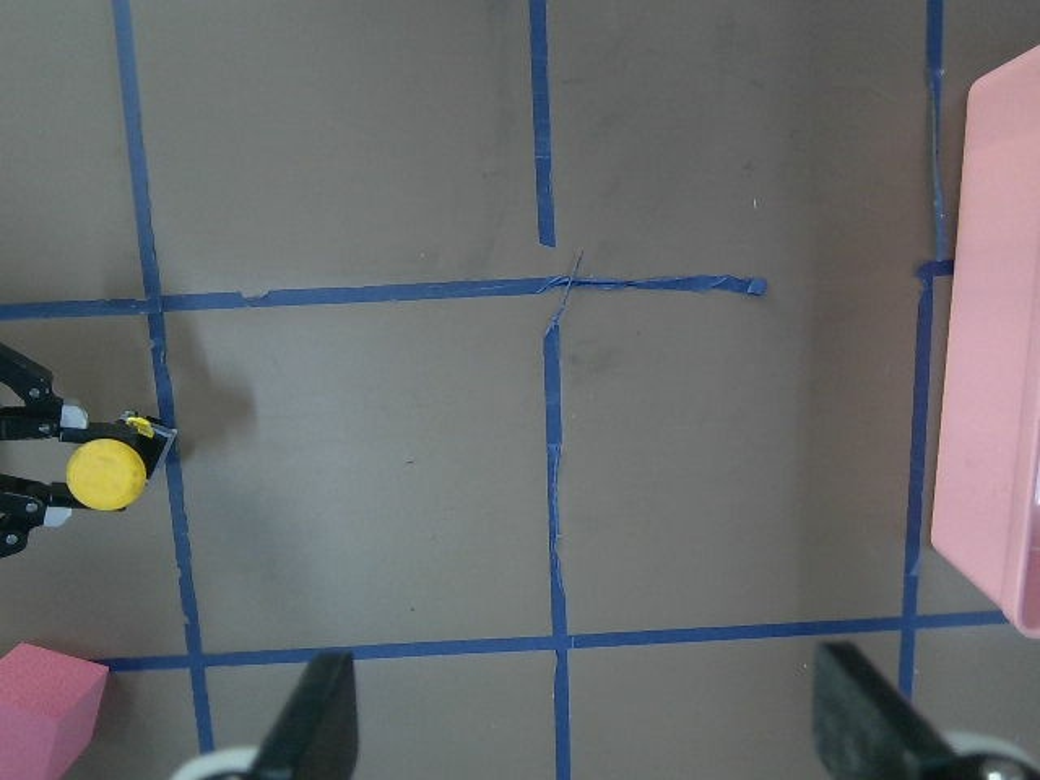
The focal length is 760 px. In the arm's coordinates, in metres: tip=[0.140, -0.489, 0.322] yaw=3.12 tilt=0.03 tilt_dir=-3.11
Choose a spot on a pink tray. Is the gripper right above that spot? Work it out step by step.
Pink tray: at (987, 488)
Where the gripper would land: (531, 431)
Gap right in the image ≈ 0.259 m
Gap up in the image ≈ -0.030 m
Image right, in the arm's axes = (cos(yaw), sin(yaw)) = (cos(3.12), sin(3.12)) = (-1.000, 0.022)
Image up, in the arm's axes = (-sin(yaw), cos(yaw)) = (-0.022, -1.000)
Move = gap right * image right + gap up * image up = 0.259 * (-1.000, 0.022) + (-0.030) * (-0.022, -1.000) = (-0.258, 0.036) m
Target = tip + move = (0.140, -0.489) + (-0.258, 0.036) = (-0.118, -0.453) m
Length of the move = sqrt((-0.258)^2 + 0.036^2) = 0.260 m
Lined up (within 0.02 m)? 0.260 >= 0.02, so no
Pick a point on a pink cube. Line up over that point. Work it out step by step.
Pink cube: at (49, 689)
Where the gripper would land: (531, 431)
Gap right in the image ≈ -0.303 m
Gap up in the image ≈ -0.151 m
Image right, in the arm's axes = (cos(yaw), sin(yaw)) = (cos(3.12), sin(3.12)) = (-1.000, 0.022)
Image up, in the arm's axes = (-sin(yaw), cos(yaw)) = (-0.022, -1.000)
Move = gap right * image right + gap up * image up = -0.303 * (-1.000, 0.022) + (-0.151) * (-0.022, -1.000) = (0.306, 0.144) m
Target = tip + move = (0.140, -0.489) + (0.306, 0.144) = (0.446, -0.345) m
Length of the move = sqrt(0.306^2 + 0.144^2) = 0.338 m
Lined up already (within 0.02 m)? 0.338 >= 0.02, so no
